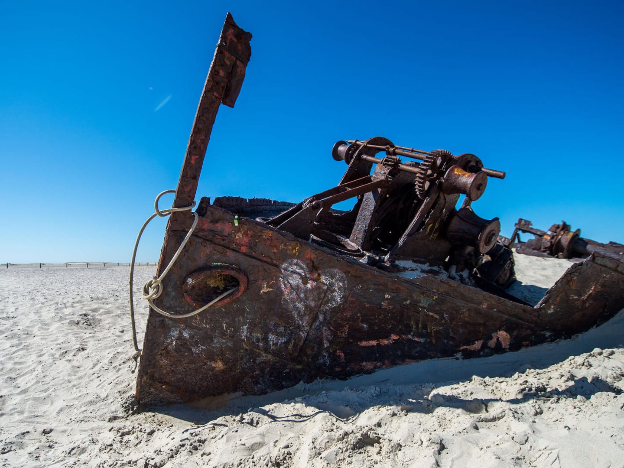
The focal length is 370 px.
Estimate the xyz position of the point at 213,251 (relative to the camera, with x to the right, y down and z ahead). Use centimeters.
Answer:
(-68, 12, 249)

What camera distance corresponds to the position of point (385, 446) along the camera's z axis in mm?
2001

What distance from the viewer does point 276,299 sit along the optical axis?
264 centimetres

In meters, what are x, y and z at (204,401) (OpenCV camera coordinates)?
(-0.80, 1.25, 2.70)

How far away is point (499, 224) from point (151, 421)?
3.49m

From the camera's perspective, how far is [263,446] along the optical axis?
2.09 m

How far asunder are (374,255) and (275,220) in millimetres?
1098

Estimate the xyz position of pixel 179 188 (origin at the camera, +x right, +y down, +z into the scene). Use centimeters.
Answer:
(-87, -30, 237)

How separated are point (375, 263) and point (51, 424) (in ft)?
8.84

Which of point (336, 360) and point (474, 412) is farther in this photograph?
point (336, 360)

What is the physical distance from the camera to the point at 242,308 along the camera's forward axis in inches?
103

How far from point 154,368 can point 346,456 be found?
4.84ft

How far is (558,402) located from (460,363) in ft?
2.43

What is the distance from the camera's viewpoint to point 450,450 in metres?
1.91

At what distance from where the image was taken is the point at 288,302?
8.73 ft

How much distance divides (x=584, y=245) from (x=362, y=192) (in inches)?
397

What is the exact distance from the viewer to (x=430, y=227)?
361cm

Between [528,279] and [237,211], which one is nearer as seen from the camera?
[237,211]

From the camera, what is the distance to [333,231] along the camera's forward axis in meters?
4.81

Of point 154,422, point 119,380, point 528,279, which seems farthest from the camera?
point 528,279

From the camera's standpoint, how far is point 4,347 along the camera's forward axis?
4.20 m

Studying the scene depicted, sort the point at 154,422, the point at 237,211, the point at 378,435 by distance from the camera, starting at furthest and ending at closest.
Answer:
the point at 237,211 > the point at 154,422 > the point at 378,435

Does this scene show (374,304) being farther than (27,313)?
No
